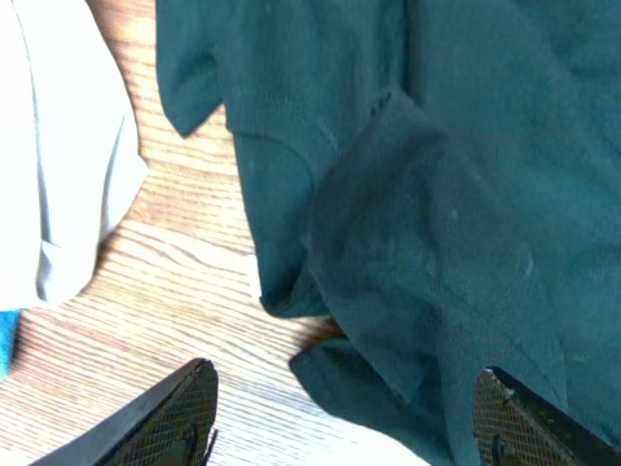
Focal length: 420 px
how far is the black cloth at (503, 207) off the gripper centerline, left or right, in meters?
0.084 meters to the right, more or less.
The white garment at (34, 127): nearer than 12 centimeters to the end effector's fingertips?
nope
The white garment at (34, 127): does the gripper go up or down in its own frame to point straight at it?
Go up.
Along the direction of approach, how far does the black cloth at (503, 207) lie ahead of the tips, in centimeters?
13.8 centimeters ahead.
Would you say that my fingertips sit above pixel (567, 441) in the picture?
Yep.
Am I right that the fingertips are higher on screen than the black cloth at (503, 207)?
Nope.
